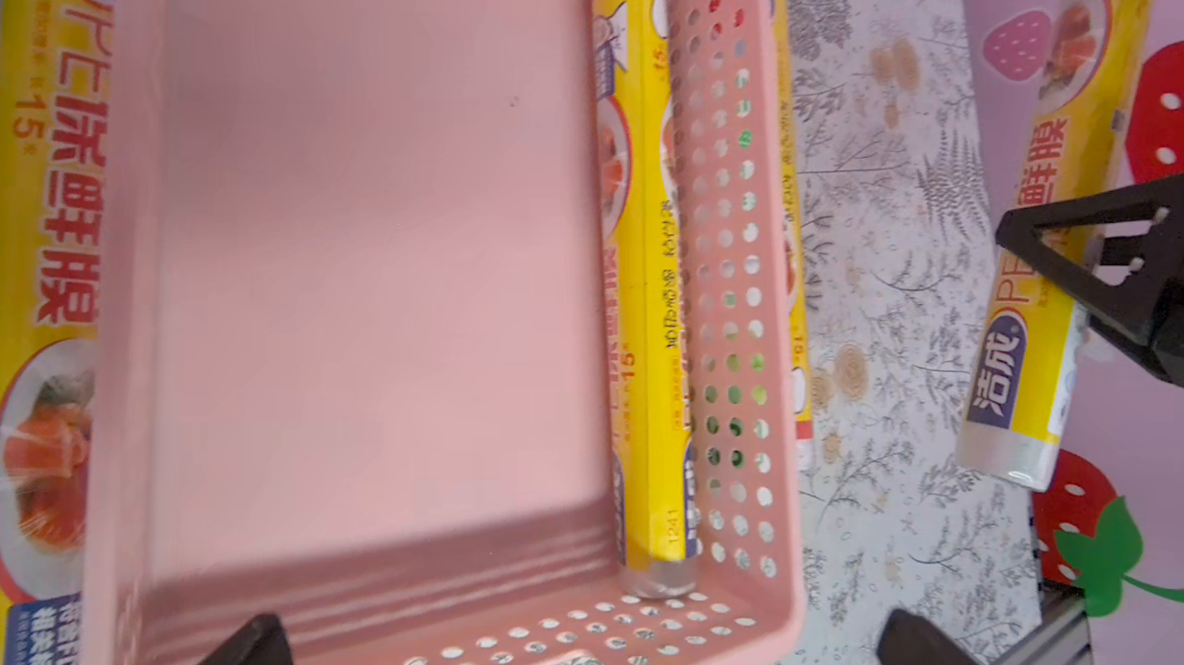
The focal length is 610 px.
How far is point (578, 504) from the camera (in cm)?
30.3
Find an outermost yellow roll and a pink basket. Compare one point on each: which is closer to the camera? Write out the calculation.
Outermost yellow roll: pixel (1035, 326), depth ≈ 29.2 cm
Pink basket: pixel (353, 470), depth ≈ 24.9 cm
Compare the depths: 24.9 < 29.2
Answer: pink basket
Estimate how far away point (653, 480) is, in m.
0.29
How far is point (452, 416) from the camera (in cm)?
27.4
